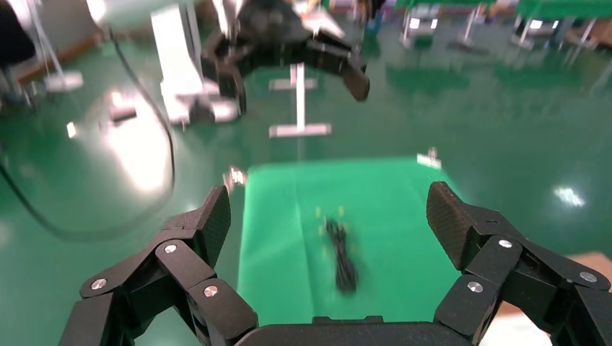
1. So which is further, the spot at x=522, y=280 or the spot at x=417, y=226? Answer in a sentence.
As for the spot at x=522, y=280 and the spot at x=417, y=226, the farther away is the spot at x=417, y=226.
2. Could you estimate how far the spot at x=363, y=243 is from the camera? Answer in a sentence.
The distance from the camera to the spot at x=363, y=243 is 71.5 cm.
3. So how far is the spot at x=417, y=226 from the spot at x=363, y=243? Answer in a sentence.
The distance separating the spot at x=417, y=226 and the spot at x=363, y=243 is roughly 14.9 cm.
